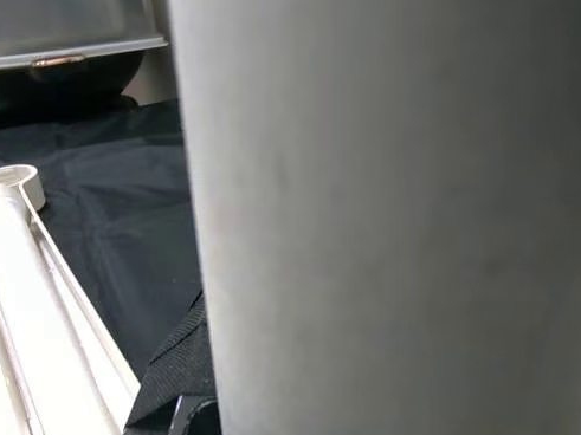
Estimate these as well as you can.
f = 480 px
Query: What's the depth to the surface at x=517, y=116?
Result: Roughly 39 millimeters
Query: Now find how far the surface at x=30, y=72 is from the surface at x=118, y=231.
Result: Roughly 396 millimeters
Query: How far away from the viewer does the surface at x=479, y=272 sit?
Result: Roughly 45 millimeters
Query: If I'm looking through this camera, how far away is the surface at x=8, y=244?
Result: Roughly 350 millimeters
